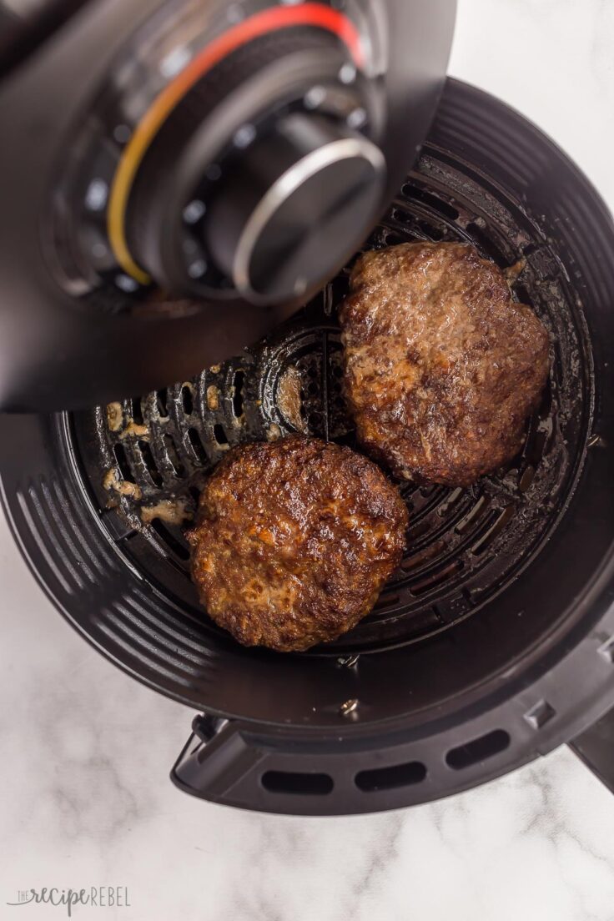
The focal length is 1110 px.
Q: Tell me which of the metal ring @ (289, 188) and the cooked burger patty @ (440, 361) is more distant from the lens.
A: The cooked burger patty.
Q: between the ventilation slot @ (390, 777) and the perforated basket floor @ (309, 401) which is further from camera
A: The perforated basket floor.
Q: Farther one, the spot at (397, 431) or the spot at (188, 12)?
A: The spot at (397, 431).
